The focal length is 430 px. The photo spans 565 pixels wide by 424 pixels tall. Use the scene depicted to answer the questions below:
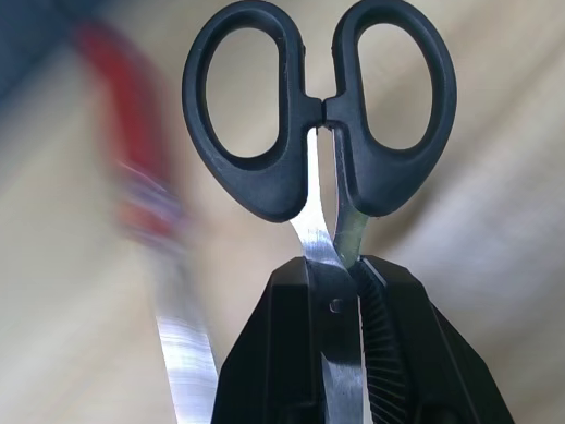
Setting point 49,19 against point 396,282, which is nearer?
point 396,282

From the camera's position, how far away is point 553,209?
5.55 inches

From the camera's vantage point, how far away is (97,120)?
8.45 inches

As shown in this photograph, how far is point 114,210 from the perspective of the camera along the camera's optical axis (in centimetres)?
20.1

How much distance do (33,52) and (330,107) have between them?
16.6cm

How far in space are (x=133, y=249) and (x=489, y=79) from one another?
0.16m

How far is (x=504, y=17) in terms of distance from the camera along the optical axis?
0.524 ft

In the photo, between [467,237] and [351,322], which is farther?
[467,237]

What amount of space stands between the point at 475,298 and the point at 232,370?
10.8cm

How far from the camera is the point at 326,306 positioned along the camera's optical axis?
8.8 cm

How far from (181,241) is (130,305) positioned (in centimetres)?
3.7

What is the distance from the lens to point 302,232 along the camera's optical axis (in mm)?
91

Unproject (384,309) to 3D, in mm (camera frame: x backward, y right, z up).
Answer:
(-74, 18, -17)

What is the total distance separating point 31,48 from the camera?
19.0 centimetres

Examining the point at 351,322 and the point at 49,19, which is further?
the point at 49,19

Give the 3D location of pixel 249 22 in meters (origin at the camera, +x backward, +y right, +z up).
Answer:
(-0.092, -0.007, 0.040)

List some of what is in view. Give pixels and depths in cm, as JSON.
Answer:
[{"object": "small scissors", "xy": [321, 120], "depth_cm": 8.6}]

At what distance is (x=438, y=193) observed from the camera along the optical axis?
0.507ft
